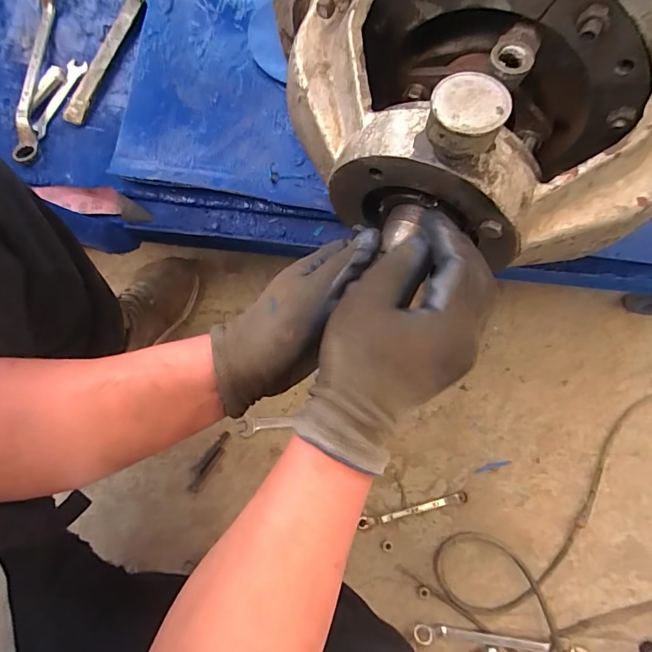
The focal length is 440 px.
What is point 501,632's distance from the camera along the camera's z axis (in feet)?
2.408

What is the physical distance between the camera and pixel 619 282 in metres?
0.654

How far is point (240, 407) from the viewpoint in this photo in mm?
331

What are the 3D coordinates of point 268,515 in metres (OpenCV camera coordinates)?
(-0.036, 0.114, 0.270)

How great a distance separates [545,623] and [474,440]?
0.976ft

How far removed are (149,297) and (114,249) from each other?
0.136 metres

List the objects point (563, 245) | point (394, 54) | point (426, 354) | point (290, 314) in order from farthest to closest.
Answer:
point (394, 54), point (563, 245), point (290, 314), point (426, 354)

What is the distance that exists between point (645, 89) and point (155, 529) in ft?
2.737

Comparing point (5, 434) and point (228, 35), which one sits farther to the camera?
point (228, 35)

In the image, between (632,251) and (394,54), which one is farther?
(632,251)

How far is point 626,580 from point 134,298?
0.943m

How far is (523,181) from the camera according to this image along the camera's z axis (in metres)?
0.302

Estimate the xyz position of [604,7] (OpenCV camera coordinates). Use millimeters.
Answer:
(176, -203, 279)

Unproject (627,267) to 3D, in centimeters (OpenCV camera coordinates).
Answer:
(42.2, -8.5, 63.8)

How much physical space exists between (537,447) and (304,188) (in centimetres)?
60.7

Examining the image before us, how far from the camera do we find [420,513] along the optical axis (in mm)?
768

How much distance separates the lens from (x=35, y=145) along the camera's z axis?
58.4 centimetres

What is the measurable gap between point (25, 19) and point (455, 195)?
73.8 centimetres

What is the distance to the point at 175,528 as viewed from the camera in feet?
2.413

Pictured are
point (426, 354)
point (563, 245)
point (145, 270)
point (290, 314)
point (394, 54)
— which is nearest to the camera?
point (426, 354)

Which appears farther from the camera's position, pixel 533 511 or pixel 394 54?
pixel 533 511

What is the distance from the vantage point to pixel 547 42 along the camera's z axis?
32.7 cm

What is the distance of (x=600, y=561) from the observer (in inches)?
30.77
